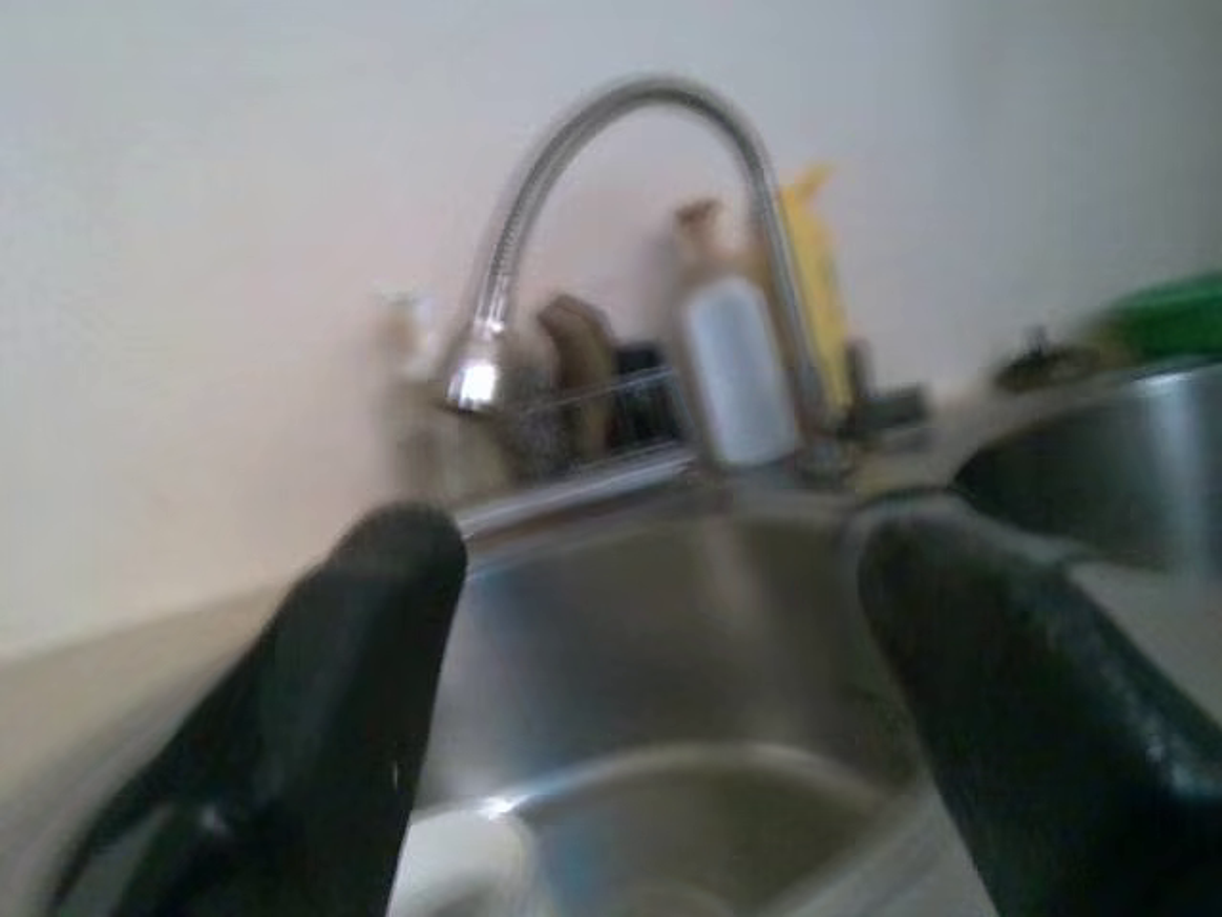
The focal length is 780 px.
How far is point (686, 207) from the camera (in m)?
0.56
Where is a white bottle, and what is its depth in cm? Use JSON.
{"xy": [732, 354], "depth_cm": 55.1}
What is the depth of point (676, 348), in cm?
57.8
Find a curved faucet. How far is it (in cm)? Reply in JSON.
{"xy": [472, 371], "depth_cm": 34.2}
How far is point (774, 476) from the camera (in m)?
0.54
